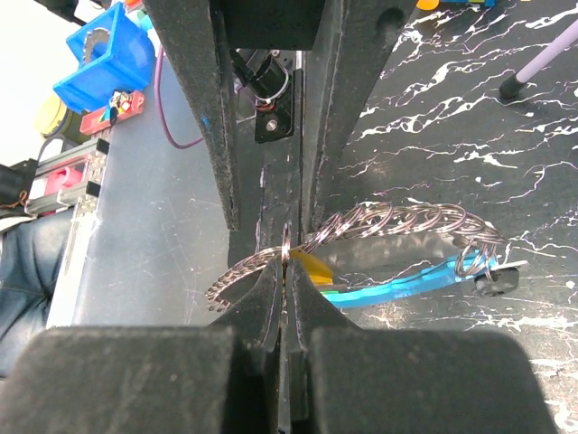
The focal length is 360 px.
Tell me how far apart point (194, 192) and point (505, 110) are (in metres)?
0.480

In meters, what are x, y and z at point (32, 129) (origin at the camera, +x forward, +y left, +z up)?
(2.159, 1.582, 0.560)

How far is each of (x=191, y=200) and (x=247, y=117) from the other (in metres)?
0.175

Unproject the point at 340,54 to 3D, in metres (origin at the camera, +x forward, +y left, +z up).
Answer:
(0.098, -0.014, 0.046)

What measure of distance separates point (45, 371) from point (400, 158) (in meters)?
0.463

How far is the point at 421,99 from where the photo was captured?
46.4cm

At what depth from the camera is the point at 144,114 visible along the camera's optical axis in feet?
2.588

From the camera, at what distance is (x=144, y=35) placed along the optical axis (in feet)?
2.672

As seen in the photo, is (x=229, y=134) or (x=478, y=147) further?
(x=478, y=147)

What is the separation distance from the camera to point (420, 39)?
49.2 cm

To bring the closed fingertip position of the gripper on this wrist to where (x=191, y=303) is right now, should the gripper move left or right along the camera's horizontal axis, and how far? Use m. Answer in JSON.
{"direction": "left", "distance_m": 0.153}

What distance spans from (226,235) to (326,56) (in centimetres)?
47.4

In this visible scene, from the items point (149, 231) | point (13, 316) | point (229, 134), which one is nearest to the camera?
point (229, 134)

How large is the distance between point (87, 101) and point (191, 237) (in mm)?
526

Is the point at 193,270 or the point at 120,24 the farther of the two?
the point at 120,24

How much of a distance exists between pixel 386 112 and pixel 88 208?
667mm

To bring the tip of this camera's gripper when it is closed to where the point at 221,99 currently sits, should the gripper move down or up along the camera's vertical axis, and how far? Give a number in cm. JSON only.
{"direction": "up", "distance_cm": 5.6}

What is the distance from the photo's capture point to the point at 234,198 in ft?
0.425

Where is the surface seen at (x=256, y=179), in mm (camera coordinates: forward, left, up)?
(564, 52, 65)

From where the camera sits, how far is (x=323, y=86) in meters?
0.109

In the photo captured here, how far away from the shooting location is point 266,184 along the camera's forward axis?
1.808 feet

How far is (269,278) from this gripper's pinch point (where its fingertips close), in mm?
32

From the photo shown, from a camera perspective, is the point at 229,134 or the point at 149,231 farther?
the point at 149,231

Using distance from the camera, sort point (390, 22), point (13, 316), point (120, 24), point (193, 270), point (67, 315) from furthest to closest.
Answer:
point (13, 316) > point (120, 24) > point (67, 315) > point (193, 270) > point (390, 22)

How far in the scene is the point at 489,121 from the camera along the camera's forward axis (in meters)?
0.412

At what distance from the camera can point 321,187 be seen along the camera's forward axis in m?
0.127

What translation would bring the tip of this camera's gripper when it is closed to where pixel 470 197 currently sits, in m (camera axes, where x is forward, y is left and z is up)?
(0.249, -0.206, 0.046)
